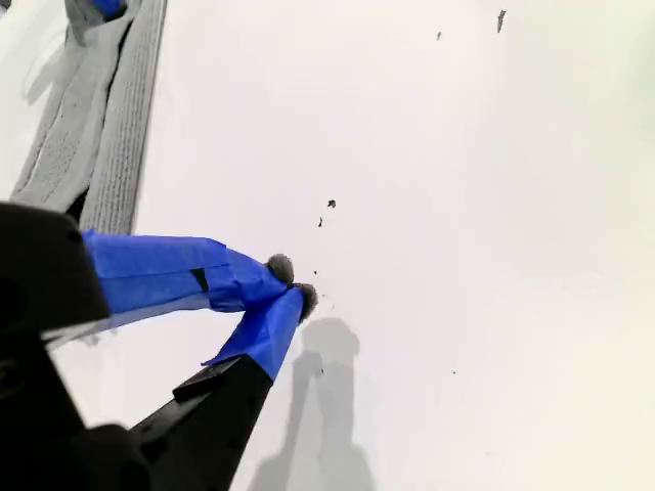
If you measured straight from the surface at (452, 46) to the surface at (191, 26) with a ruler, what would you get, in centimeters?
20.3
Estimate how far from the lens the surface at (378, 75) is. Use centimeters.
18.8
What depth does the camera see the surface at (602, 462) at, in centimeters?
10.6
